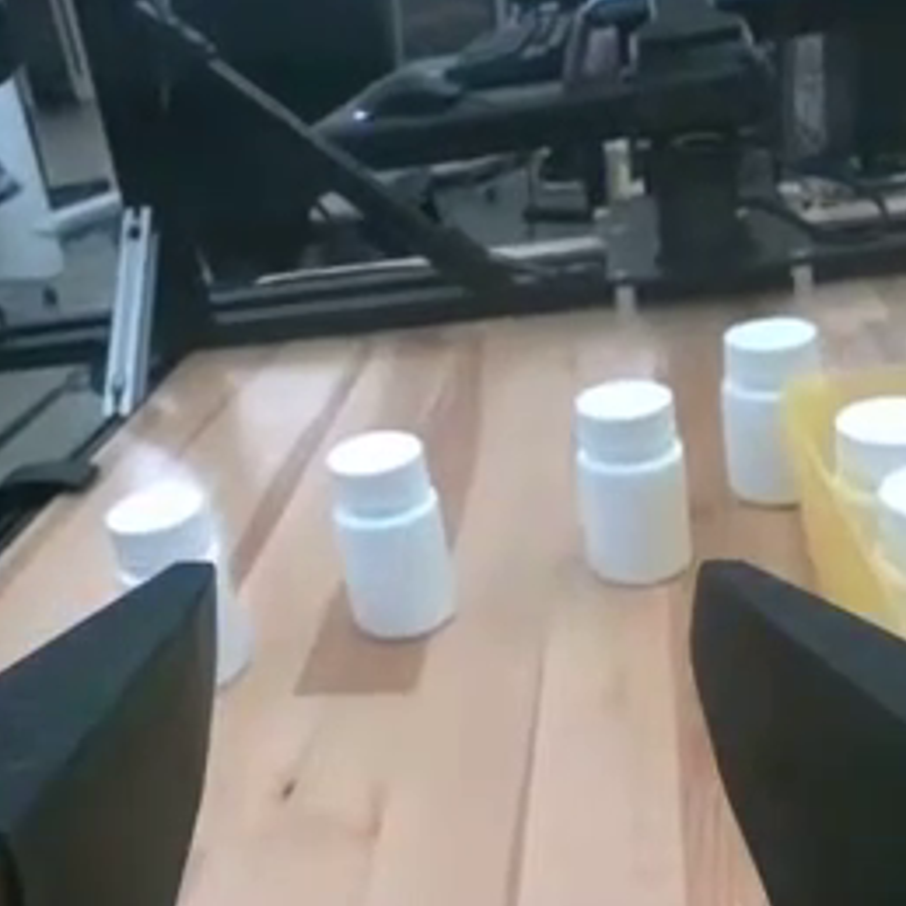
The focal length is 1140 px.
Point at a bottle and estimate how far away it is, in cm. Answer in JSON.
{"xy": [620, 414], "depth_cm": 41.0}
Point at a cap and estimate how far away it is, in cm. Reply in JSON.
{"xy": [155, 522], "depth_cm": 39.6}
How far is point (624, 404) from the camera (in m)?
0.419
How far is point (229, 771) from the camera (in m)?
0.376
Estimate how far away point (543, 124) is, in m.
1.208
